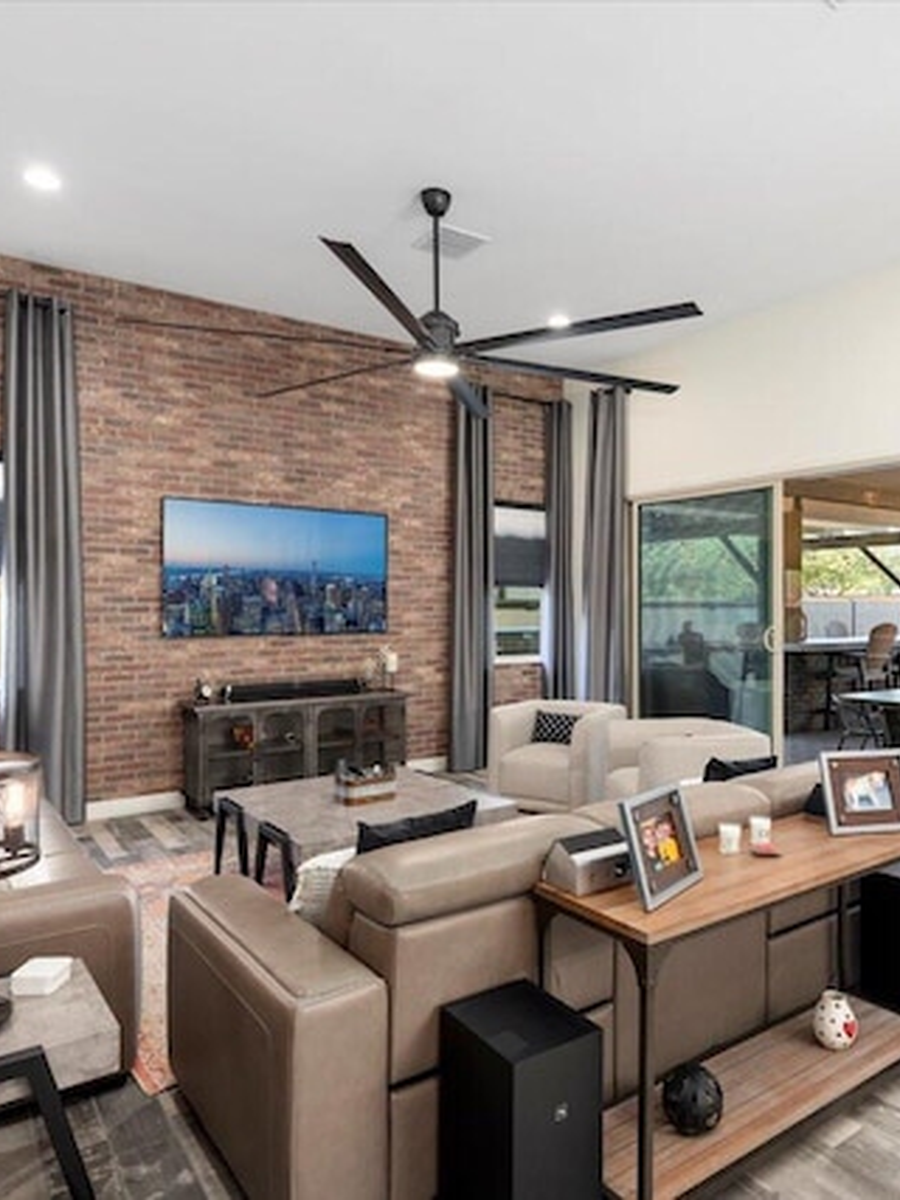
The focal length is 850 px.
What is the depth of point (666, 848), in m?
2.04
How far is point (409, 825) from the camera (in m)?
2.26
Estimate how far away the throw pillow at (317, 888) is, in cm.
223.4
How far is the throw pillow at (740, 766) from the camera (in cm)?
312.7
